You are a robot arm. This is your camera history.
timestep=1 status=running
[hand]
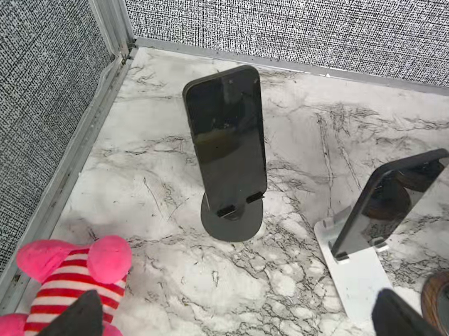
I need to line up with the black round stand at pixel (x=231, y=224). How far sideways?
left: 0.3 cm
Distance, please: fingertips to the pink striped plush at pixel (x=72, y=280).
23.5 cm
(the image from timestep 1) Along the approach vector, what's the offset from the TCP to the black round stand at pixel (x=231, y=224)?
22.0 cm
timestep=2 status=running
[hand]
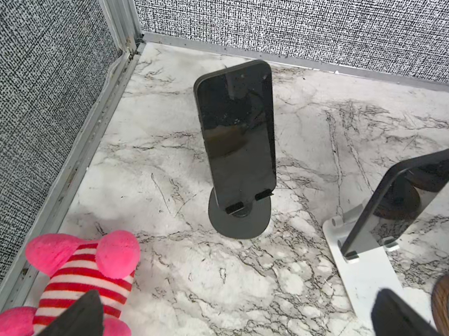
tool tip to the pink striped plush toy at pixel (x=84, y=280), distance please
22.4 cm
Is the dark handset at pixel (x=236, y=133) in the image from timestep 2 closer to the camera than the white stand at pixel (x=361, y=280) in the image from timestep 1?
yep
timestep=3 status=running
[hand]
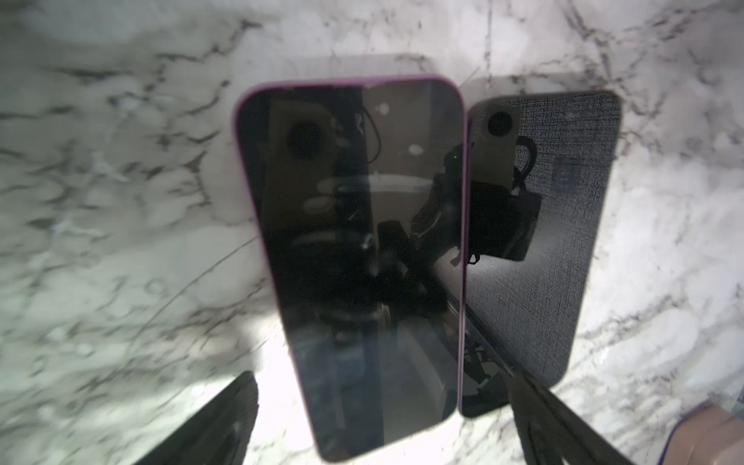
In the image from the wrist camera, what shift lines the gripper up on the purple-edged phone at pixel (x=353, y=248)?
left: 0.9 cm / up: 4.5 cm
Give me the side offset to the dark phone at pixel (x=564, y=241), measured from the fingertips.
right: 8.6 cm
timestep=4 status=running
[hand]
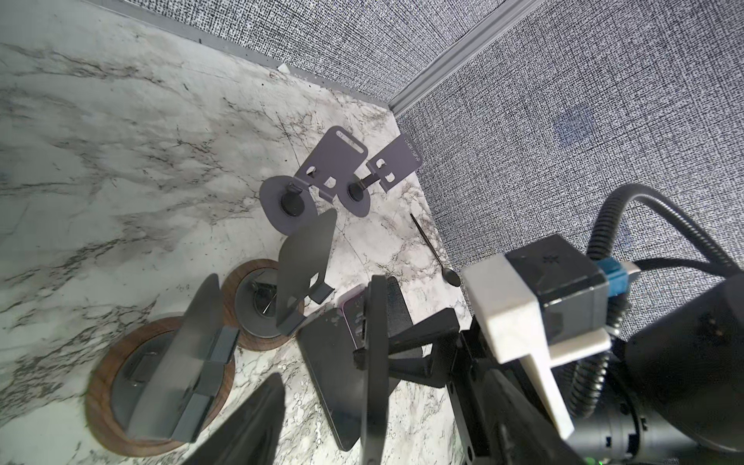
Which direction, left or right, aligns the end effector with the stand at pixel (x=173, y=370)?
left
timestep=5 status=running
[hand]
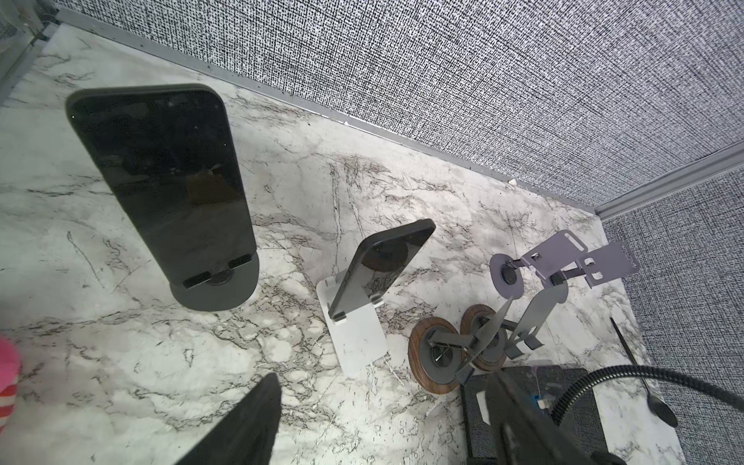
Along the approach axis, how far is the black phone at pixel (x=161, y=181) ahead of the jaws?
10.5 cm
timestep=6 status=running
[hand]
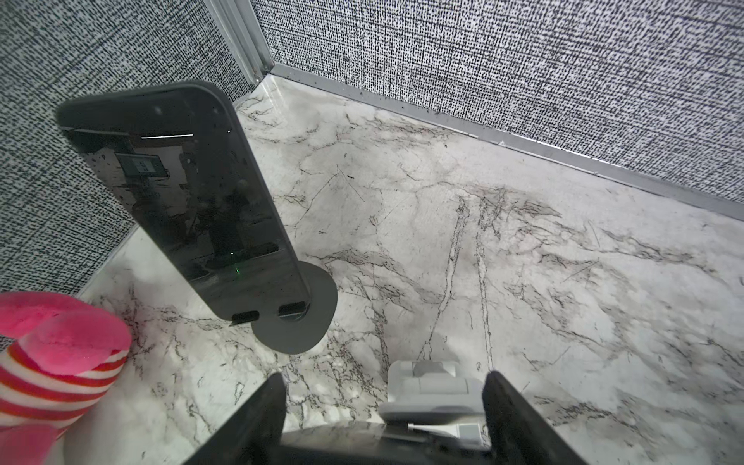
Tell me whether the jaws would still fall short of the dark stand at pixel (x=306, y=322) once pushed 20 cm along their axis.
nope
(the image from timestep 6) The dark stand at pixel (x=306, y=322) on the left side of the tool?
yep
